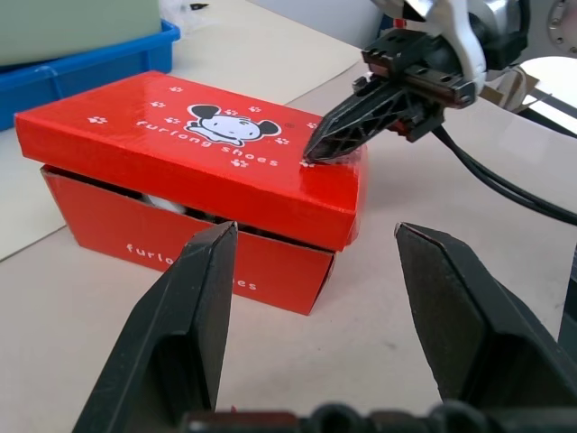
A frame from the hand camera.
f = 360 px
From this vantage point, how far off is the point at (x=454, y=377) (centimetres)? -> 7.0 cm.
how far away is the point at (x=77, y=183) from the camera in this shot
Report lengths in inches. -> 9.1 in.
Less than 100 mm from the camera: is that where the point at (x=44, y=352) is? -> No.
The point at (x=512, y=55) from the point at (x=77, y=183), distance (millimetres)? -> 294 mm.
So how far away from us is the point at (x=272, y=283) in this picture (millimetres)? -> 252 mm.
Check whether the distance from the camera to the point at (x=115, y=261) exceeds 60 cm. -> No.
